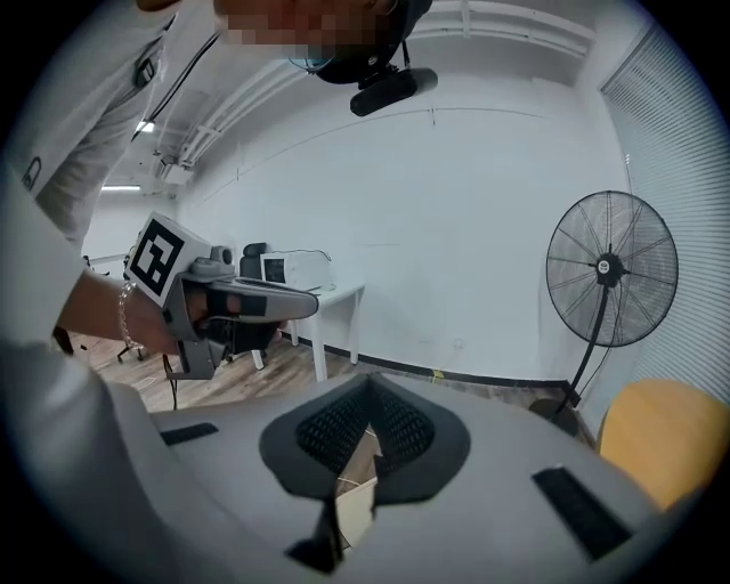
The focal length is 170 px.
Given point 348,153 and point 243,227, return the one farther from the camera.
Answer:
Measured from the camera, the farther of point 348,153 and point 243,227 is point 243,227.
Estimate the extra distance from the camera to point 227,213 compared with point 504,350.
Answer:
Taking point 504,350 as the reference, point 227,213 is farther away by 1.00 m.
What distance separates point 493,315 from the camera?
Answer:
Relative to the camera, point 493,315 sits at a depth of 1.12 m.
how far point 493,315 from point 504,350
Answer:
From point 493,315 to point 504,350 it is 0.33 m.
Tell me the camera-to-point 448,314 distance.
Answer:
Along the camera's viewing axis, point 448,314 is 1.25 m out.
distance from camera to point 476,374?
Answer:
Point 476,374 lies at roughly 1.24 m from the camera.
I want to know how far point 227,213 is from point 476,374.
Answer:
The straight-line distance between point 227,213 and point 476,374 is 3.72 m.
